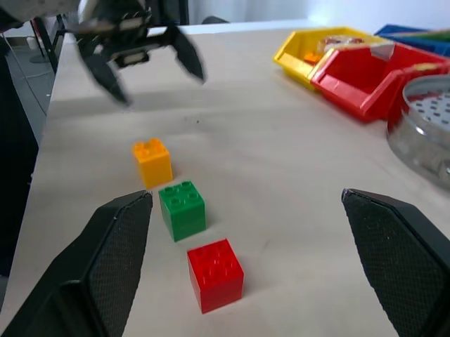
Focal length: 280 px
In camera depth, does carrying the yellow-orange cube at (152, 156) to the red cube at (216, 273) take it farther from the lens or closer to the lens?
closer
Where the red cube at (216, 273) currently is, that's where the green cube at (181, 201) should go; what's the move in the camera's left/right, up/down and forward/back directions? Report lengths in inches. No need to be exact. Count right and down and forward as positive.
(+1, +2, -2)
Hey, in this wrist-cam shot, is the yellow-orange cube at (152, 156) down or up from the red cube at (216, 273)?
up
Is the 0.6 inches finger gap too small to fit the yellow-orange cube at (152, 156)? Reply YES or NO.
YES.
